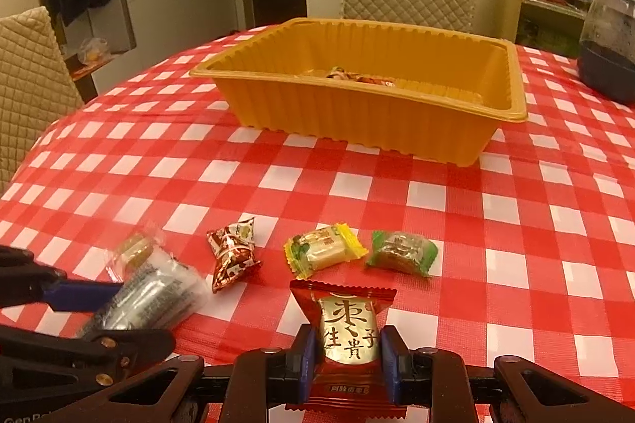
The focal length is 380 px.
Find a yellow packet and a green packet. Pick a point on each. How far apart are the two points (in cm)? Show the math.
Yellow packet: at (313, 251), depth ≈ 21.6 cm
Green packet: at (397, 251), depth ≈ 21.1 cm
Offset in the image plane ≈ 4.8 cm
Depth offset = 21.6 - 21.1 = 0.5 cm
Distance = √(offset in the image plane² + depth offset²) = √(4.8² + 0.5²) = 4.8 cm
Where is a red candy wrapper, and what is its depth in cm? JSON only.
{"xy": [344, 314], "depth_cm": 14.1}
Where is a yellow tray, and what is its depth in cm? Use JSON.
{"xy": [458, 83], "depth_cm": 38.6}
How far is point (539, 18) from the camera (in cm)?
105.2
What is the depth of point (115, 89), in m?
0.448
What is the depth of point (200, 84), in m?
0.427
